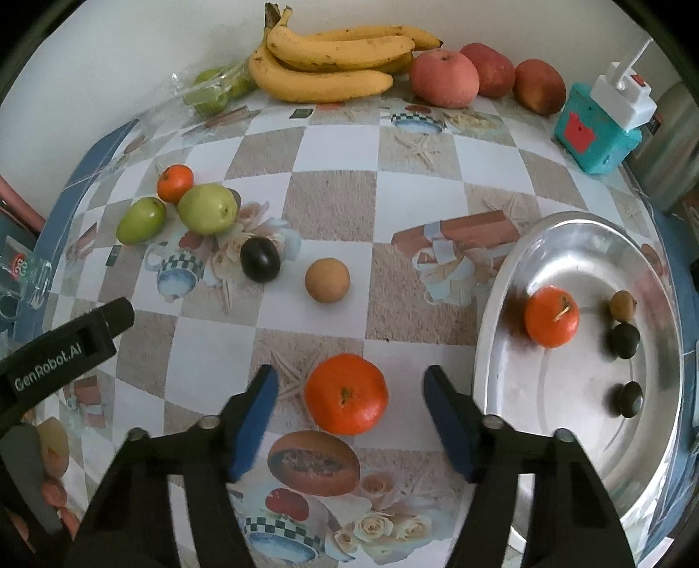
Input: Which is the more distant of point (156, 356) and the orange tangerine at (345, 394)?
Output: Point (156, 356)
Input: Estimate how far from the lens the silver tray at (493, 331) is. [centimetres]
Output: 11.3 cm
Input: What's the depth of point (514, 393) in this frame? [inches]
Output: 5.2 in
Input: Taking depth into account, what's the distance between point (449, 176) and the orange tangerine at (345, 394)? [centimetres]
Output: 17.3 cm
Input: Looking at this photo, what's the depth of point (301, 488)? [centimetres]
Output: 12.7 cm
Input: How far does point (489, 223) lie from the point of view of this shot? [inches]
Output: 6.6 in
